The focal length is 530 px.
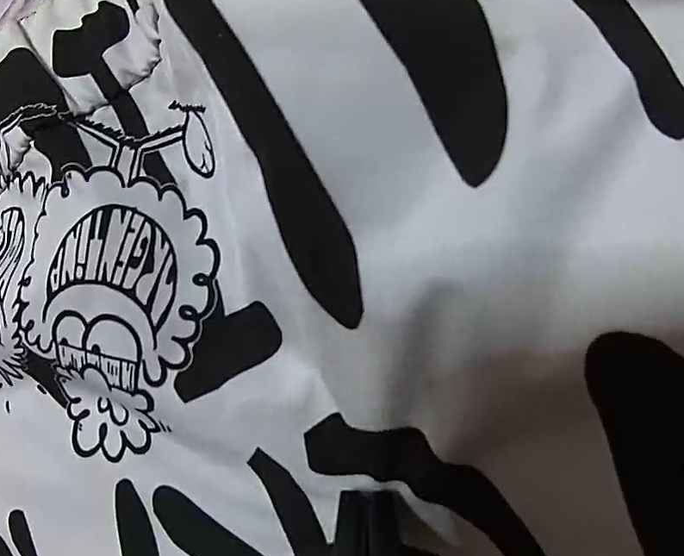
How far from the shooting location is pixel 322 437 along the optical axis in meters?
0.13

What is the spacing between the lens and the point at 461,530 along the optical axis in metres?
0.11

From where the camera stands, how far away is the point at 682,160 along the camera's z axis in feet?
0.30

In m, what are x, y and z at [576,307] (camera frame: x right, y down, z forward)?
(0.047, 0.005, 0.099)

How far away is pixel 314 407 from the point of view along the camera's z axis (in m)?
0.13

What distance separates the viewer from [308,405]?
0.436 feet

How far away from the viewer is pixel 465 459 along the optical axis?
0.11 m

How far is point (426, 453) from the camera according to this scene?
115 mm

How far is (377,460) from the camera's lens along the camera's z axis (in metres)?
0.12

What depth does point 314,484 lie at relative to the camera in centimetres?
12.7
